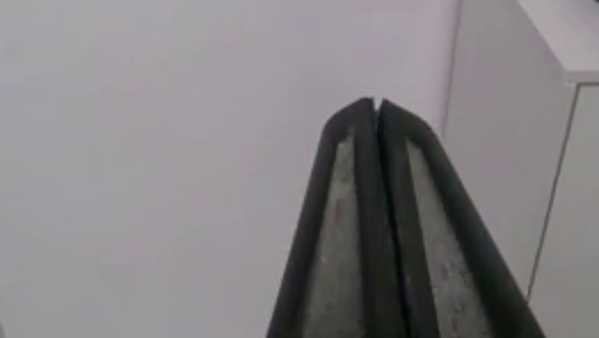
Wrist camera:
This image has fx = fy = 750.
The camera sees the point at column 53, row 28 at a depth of 0.586 m.
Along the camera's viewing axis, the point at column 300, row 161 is 0.669 m out.
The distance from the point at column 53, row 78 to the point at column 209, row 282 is 0.259 m.
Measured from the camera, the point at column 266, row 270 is 0.748 m away.
